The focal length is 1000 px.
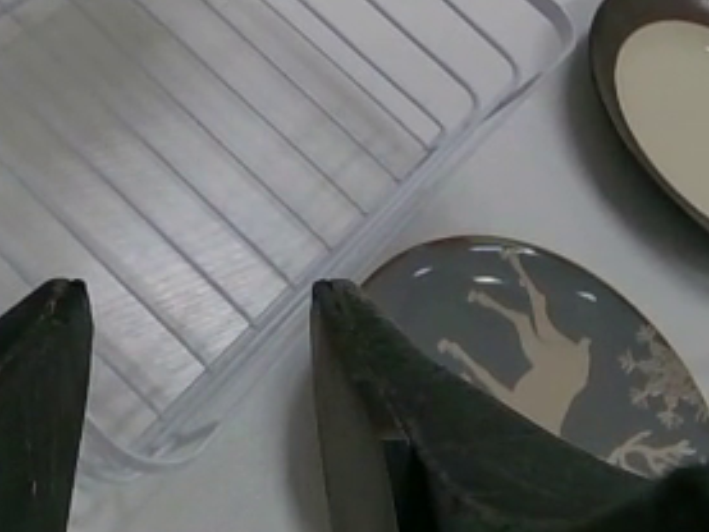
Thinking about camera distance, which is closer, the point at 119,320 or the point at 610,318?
the point at 119,320

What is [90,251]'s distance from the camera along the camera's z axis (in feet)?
1.452

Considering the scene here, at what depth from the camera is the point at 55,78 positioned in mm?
478

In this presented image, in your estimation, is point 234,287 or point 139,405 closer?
point 139,405

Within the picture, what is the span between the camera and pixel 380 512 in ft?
0.278

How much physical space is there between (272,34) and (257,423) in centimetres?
22.4

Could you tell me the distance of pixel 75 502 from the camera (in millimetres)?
393

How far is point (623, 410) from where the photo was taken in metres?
0.510

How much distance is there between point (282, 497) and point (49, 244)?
5.90 inches

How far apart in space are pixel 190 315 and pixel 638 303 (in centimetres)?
25.3

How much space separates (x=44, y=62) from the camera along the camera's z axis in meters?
0.479

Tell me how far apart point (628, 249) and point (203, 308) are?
0.255 metres

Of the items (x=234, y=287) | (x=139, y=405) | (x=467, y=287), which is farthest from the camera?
(x=467, y=287)

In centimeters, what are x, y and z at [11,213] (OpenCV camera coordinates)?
(-15.4, -2.3, 43.5)

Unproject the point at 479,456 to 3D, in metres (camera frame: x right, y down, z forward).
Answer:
(0.010, 0.015, 0.083)

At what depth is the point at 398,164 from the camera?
21.28 inches

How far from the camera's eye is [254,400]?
446mm

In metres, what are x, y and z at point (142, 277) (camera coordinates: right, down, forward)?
(-0.096, 0.005, 0.448)

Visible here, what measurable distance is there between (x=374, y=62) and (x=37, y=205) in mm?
220

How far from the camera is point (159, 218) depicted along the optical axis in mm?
466

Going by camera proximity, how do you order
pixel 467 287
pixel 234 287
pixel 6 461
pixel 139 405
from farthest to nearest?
1. pixel 467 287
2. pixel 234 287
3. pixel 139 405
4. pixel 6 461

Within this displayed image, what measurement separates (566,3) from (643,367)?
0.265 m
